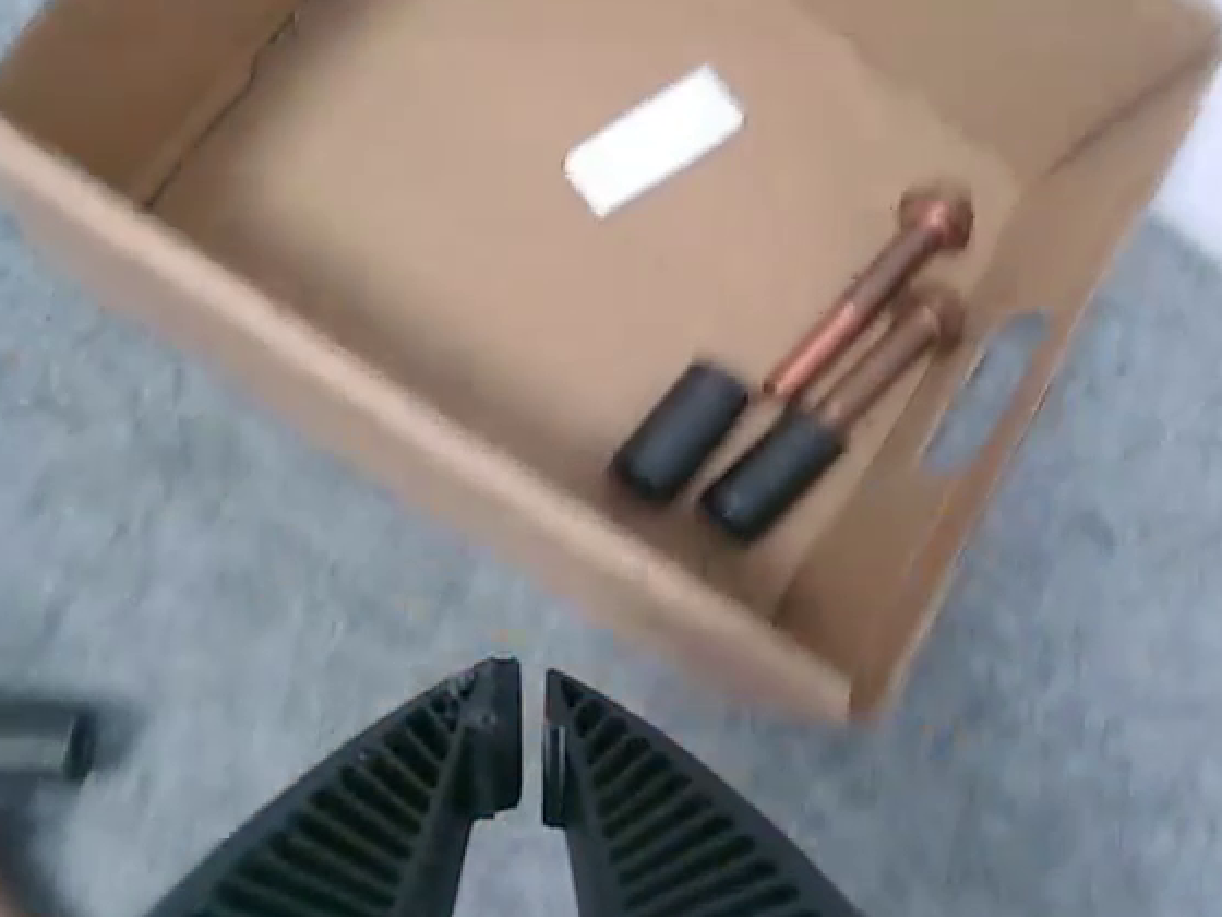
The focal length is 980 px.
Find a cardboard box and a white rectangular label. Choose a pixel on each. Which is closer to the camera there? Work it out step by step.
Cardboard box: pixel (428, 468), depth ≈ 18.5 cm
White rectangular label: pixel (655, 143), depth ≈ 25.9 cm
Comparison: 18.5 < 25.9
Closer to the camera: cardboard box
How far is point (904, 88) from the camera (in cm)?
27.7
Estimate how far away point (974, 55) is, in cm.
25.7
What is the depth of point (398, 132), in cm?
24.7
